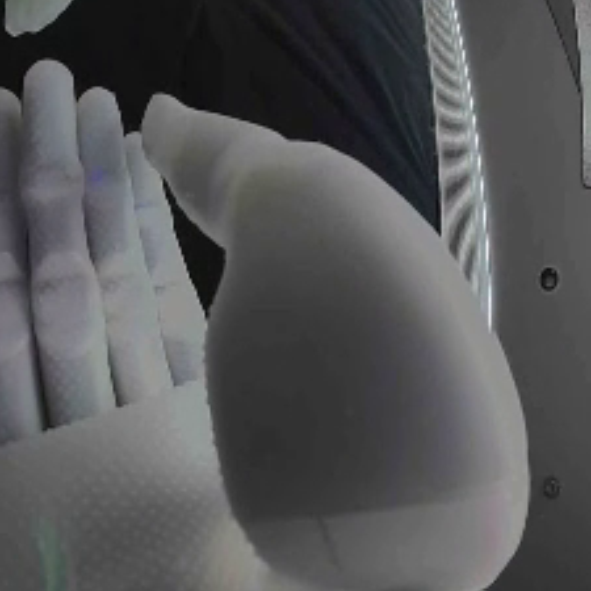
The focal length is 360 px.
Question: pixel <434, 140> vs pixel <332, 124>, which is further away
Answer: pixel <434, 140>

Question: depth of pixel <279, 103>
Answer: 93 centimeters

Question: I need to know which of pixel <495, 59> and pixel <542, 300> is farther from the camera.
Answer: pixel <495, 59>

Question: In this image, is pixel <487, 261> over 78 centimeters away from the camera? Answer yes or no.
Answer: yes

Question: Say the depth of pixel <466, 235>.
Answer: 141 centimeters

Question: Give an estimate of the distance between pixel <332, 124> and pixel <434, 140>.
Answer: 78 centimeters

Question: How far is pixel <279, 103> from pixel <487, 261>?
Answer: 97 centimeters

